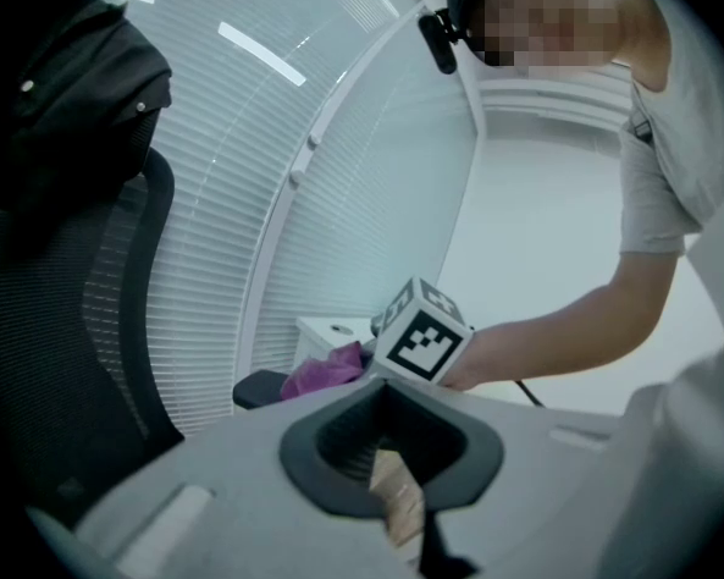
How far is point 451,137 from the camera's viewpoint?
872 mm

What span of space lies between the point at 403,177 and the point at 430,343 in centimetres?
76.8

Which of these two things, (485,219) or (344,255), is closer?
(344,255)

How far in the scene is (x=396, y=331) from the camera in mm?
143

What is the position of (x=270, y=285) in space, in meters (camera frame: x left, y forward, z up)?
(0.241, 0.461, 0.011)

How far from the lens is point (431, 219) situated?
0.961 meters

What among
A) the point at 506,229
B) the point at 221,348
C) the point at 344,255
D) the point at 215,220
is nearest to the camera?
the point at 215,220

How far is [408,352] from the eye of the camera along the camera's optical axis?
0.469ft

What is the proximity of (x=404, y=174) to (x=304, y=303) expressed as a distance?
0.654 m

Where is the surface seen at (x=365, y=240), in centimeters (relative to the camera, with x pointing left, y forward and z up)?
(-1.2, 66.1, 18.2)

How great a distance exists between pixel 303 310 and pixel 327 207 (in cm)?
32.0

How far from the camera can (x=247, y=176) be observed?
1.109 feet

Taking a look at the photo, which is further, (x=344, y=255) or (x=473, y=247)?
(x=473, y=247)

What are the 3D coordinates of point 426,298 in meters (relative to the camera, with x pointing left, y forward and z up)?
(-0.053, 0.146, -0.008)

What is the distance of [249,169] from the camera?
335mm

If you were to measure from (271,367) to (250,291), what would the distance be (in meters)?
0.253

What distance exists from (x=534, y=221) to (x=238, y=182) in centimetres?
170.6

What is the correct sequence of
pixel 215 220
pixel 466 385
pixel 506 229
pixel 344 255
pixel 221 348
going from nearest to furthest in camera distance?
pixel 466 385
pixel 215 220
pixel 221 348
pixel 344 255
pixel 506 229

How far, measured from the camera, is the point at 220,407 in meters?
0.408

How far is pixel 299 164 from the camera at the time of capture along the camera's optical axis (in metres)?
0.386

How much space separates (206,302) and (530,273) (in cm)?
164.1

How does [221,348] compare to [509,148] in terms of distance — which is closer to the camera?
[221,348]

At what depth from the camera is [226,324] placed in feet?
1.299
